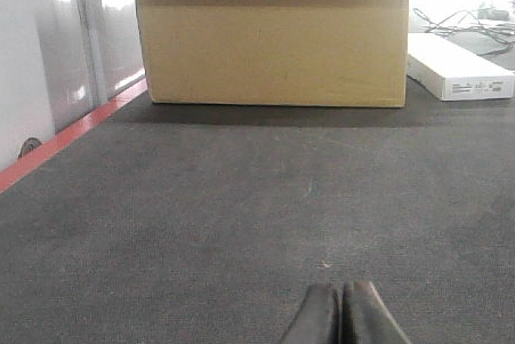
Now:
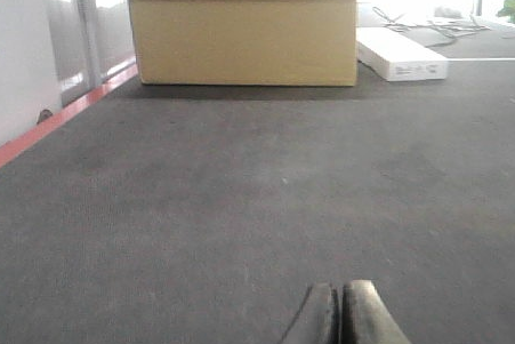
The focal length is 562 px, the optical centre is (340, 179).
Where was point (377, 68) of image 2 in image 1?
[427, 83]
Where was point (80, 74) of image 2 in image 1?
[82, 89]
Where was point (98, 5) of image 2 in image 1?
[105, 6]
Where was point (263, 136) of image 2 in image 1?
[295, 183]
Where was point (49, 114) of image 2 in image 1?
[36, 144]
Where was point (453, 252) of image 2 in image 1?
out of view
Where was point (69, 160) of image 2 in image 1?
[40, 220]
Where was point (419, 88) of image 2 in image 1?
[482, 111]
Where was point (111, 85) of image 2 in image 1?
[118, 102]
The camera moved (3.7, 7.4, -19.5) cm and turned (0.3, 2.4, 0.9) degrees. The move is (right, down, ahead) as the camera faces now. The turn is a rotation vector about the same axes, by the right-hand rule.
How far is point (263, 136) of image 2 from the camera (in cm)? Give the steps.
Match in image 1: (295, 183)
Lens distortion: small
Without the rotation = (295, 183) rotated by (-0.3, -2.4, -0.9) degrees = (271, 187)
Parallax in y = 187 − 136 = 51 px
Pixels from centre = 187 − 179 = 8 px
Depth = (focal length × move down − pixels from centre × move ahead) / parallax = (562 × 7.4 − 8 × (-19.5)) / 51 = (4158.8 − (-156)) / 51 = 4314.8 / 51 = 84.6 cm
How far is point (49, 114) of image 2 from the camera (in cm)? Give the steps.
Match in image 1: (36, 144)
Lens distortion: small
Without the rotation = (36, 144) rotated by (-0.3, -2.4, -0.9) degrees = (4, 151)
Parallax in x = 4 − 49 = -45 px
Pixels from centre = 4 − 340 = -336 px
Depth = (focal length × move right − pixels from centre × move ahead) / parallax = (562 × 3.7 − (-336) × (-19.5)) / (-45) = (2079.4 − 6552) / (-45) = -4472.6 / (-45) = 99.4 cm
